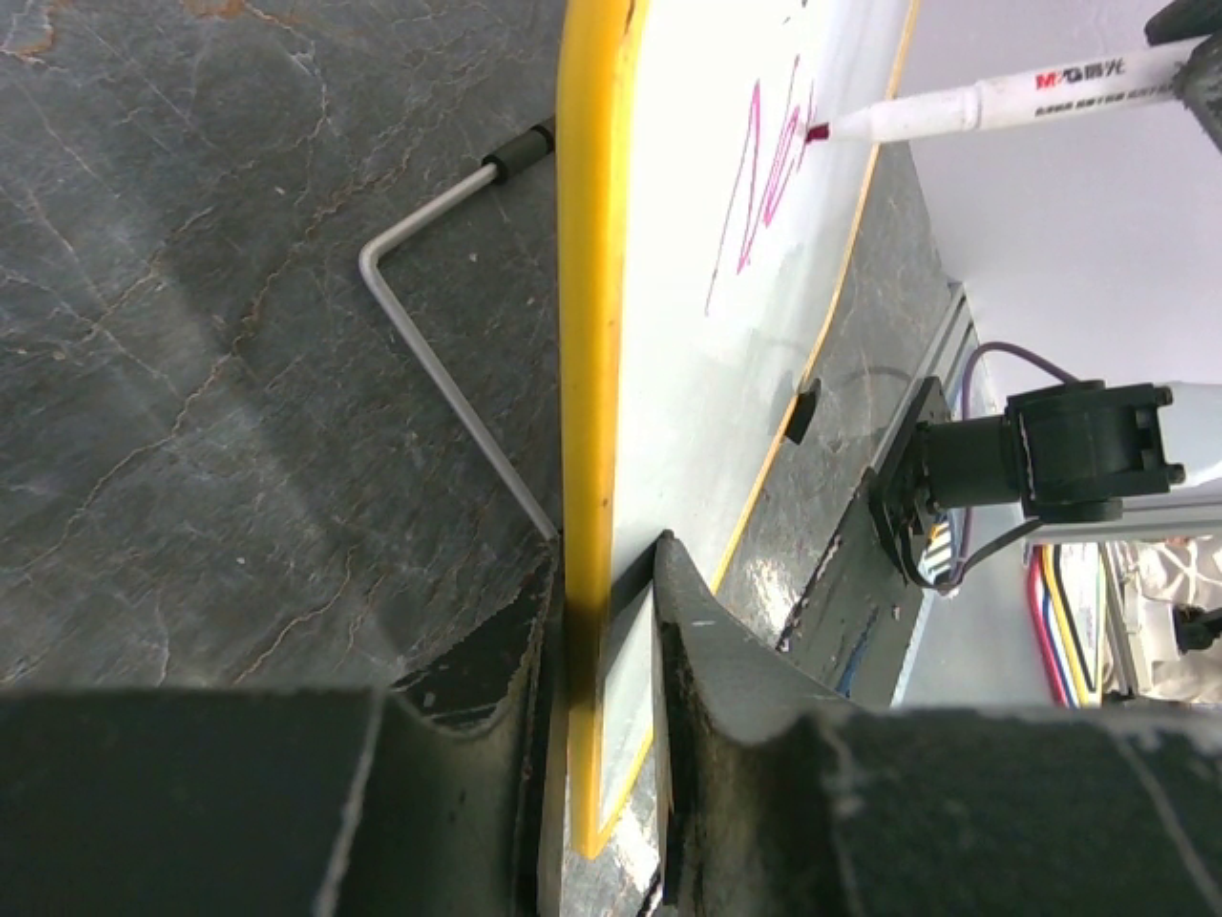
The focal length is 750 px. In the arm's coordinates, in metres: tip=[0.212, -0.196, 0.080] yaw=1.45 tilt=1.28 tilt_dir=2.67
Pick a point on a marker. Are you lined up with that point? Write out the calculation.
Marker: at (1121, 81)
Spot straight below the gripper: (392, 583)
Offset right in the picture: about 0.038 m
Offset up in the picture: about 0.084 m
Picture right, in the arm's axes = (cos(yaw), sin(yaw)) = (cos(1.45), sin(1.45)) = (0.121, 0.993)
Picture up, in the arm's axes = (-sin(yaw), cos(yaw)) = (-0.993, 0.121)
Move = offset right * picture right + offset up * picture up = 0.038 * (0.121, 0.993) + 0.084 * (-0.993, 0.121) = (-0.079, 0.048) m
Goal = tip + move = (0.212, -0.196) + (-0.079, 0.048) = (0.133, -0.148) m
Length of the move = sqrt((-0.079)^2 + 0.048^2) = 0.092 m
Lined up (within 0.02 m)? 0.092 >= 0.02, so no
